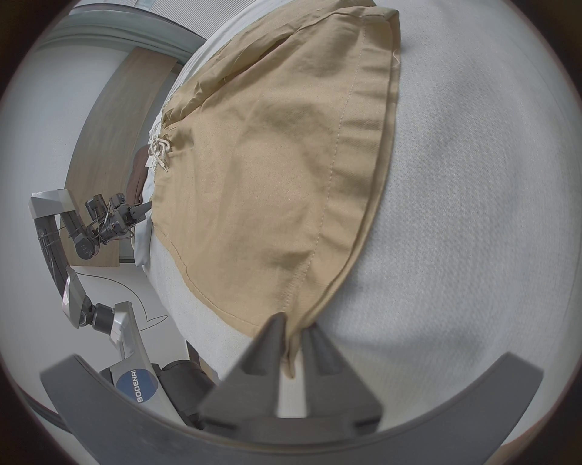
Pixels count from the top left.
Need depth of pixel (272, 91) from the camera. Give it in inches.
3.1 in.
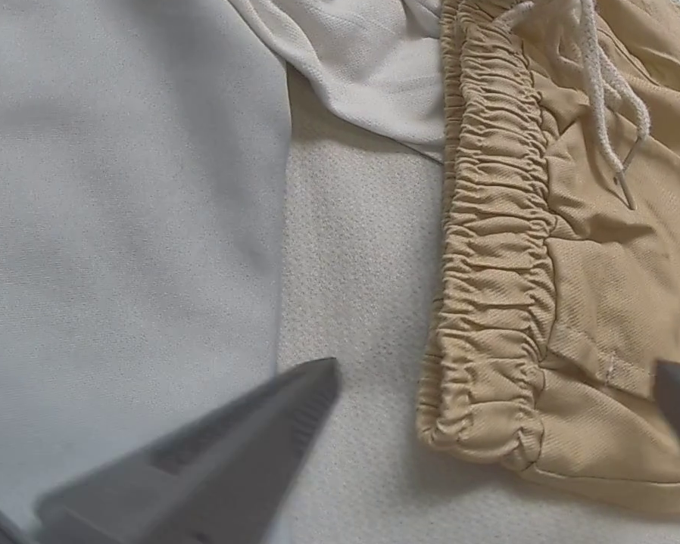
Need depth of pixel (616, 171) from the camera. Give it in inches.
4.5 in.
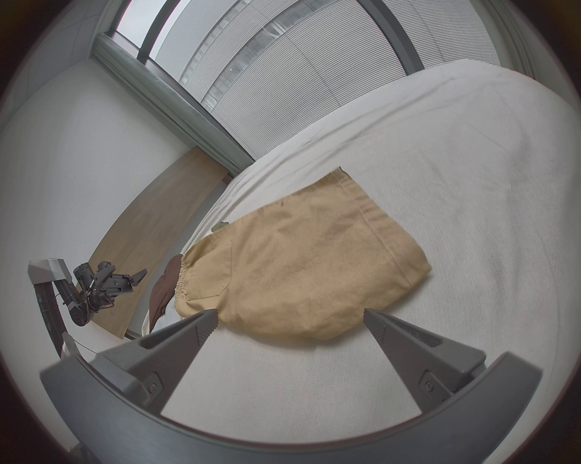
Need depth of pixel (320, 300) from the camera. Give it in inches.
5.2 in.
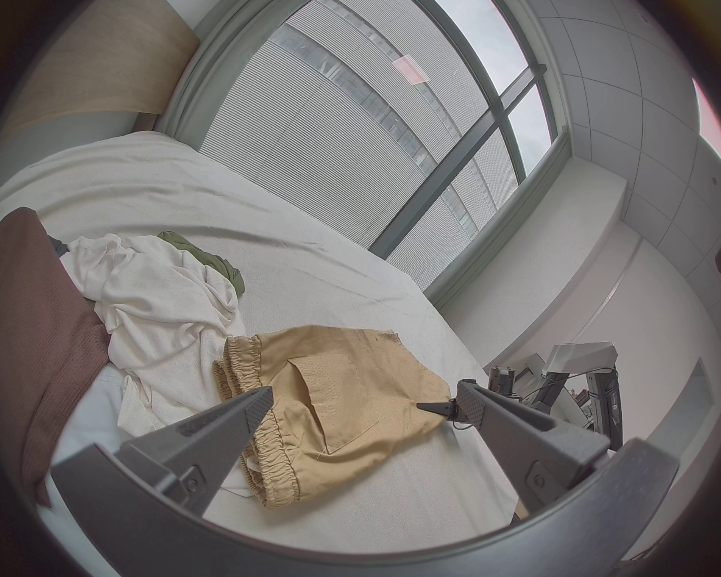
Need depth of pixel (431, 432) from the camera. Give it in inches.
13.0 in.
